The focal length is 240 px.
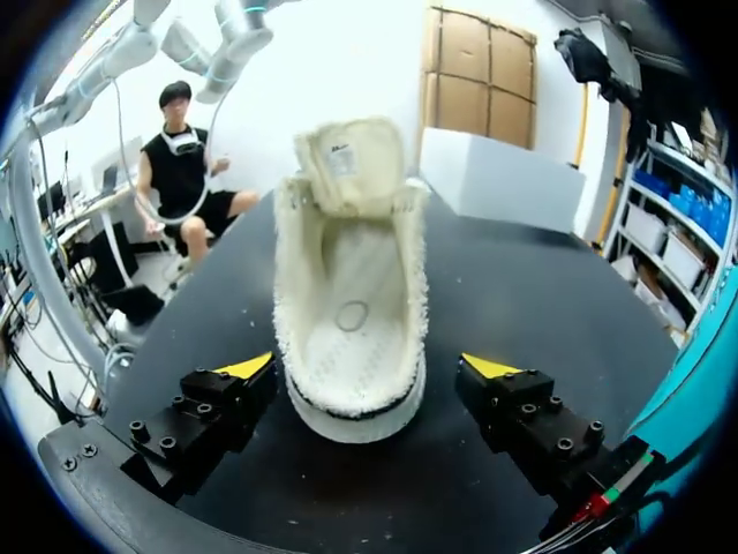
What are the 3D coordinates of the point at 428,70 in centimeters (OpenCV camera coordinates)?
(35.0, -119.3, 103.9)

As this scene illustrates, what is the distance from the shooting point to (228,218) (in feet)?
3.690

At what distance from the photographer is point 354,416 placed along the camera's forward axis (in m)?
0.080

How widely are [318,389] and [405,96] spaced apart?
1.627m

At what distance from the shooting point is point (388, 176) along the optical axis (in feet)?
0.602

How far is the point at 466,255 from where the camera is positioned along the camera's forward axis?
0.279 m

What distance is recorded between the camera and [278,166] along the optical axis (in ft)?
4.844

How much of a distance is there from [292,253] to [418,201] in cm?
7.7

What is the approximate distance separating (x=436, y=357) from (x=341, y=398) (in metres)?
0.095

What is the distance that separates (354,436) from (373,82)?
5.401ft

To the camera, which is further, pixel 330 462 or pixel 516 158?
pixel 516 158

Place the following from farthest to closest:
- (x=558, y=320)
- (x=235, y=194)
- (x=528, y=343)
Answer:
(x=235, y=194) > (x=558, y=320) > (x=528, y=343)

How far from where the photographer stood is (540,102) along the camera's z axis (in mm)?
1036

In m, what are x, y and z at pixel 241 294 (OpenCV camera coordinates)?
(-0.115, 0.019, 0.200)

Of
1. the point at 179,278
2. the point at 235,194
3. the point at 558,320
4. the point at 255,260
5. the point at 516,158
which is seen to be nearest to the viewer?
the point at 558,320

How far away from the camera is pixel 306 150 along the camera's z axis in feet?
0.513

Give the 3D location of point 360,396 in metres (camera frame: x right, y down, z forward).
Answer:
(-0.003, 0.046, 0.085)

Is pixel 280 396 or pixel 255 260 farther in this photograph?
pixel 255 260

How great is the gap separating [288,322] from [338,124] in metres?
0.153

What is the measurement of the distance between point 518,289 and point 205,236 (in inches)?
49.23

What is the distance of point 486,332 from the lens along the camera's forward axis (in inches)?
6.91

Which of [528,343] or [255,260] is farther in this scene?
[255,260]

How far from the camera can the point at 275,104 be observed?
4.017 ft
